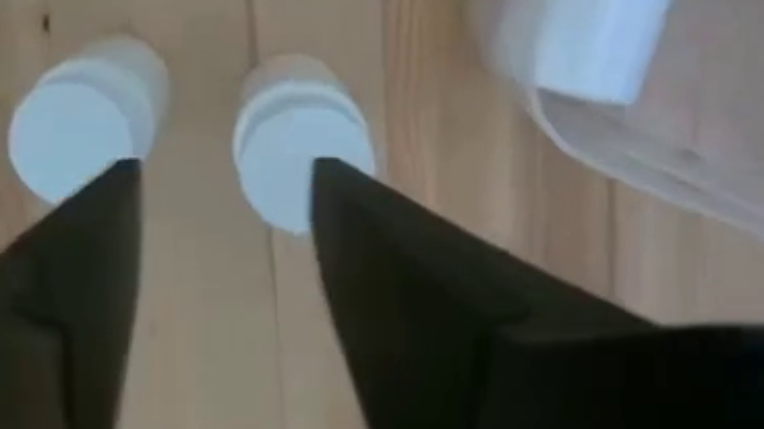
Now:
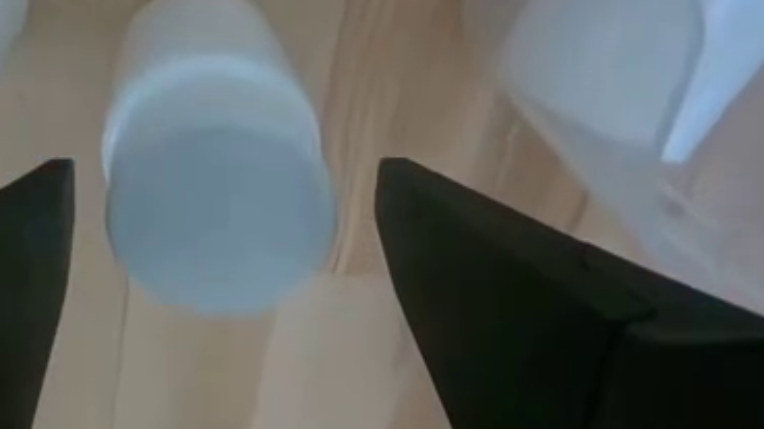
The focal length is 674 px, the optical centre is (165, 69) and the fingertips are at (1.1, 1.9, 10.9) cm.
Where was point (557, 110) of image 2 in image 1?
[542, 85]
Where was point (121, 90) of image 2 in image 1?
[238, 120]
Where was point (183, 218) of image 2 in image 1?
[285, 170]
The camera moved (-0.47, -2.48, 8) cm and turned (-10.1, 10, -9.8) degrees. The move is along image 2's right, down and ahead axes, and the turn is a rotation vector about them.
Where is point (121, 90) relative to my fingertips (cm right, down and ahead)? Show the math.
Same point in image 1: (238, 120)
Lens distortion: small
With the camera's turn undone = (238, 120) rotated by (10.1, -10, 9.8) degrees = (121, 3)
Disparity in y = 3 − 90 = -87 px
Pixels from centre = 3 − 69 = -66 px
Depth = (focal length × move down − pixels from centre × move ahead) ÷ disparity = (674 × (-2.48) − (-66) × 8) ÷ (-87) = (-1671.52 − (-528)) ÷ (-87) = -1143.52 ÷ (-87) = 13.1 cm
Right of the camera = (x − centre x) × depth ÷ focal length = (121 − 165) × 13.1 ÷ 674 = -0.9 cm
Down from the camera = (y − centre y) × depth ÷ focal length = (90 − 69) × 13.1 ÷ 674 = 0.4 cm
Offset = (right, down, depth) − fingertips = (-0.9, 0.4, 13.1) − (1.1, 1.9, 10.9) = (-2.0, -1.5, 2.2) cm
Between the fingers? no
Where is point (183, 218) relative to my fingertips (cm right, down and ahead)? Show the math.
Same point in image 1: (285, 170)
Lens distortion: small
With the camera's turn undone = (285, 170) rotated by (10.1, -10, 9.8) degrees = (157, 59)
Disparity in y = 59 − 218 = -159 px
Pixels from centre = 59 − 69 = -10 px
Depth = (focal length × move down − pixels from centre × move ahead) ÷ disparity = (674 × (-2.48) − (-10) × 8) ÷ (-159) = (-1671.52 − (-80)) ÷ (-159) = -1591.52 ÷ (-159) = 10.0 cm
Right of the camera = (x − centre x) × depth ÷ focal length = (183 − 165) × 10.0 ÷ 674 = 0.3 cm
Down from the camera = (y − centre y) × depth ÷ focal length = (218 − 69) × 10.0 ÷ 674 = 2.2 cm
Offset = (right, down, depth) − fingertips = (0.3, 2.2, 10.0) − (1.1, 1.9, 10.9) = (-0.8, 0.3, -0.9) cm
Between the fingers? yes
